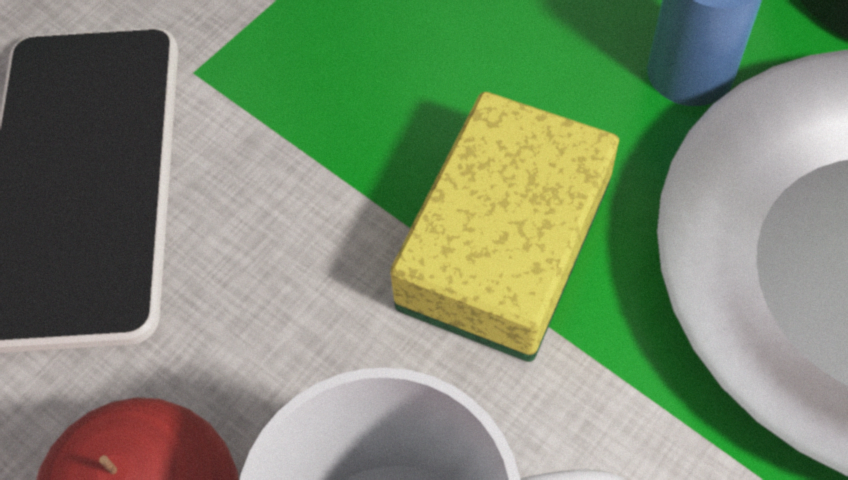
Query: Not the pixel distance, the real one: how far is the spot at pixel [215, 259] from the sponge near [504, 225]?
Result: That's roughly 11.8cm.
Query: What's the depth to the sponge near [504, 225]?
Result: It's roughly 40.6cm from the lens.
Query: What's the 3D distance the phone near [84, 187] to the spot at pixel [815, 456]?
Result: Estimated: 29.5cm.
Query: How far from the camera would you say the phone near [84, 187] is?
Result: 45.0cm or so.
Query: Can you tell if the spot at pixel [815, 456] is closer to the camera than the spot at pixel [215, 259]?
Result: Yes.
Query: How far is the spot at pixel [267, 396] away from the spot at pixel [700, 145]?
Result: They're about 19.3cm apart.
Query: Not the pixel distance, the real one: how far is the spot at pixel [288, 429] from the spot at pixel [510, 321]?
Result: 10.0cm
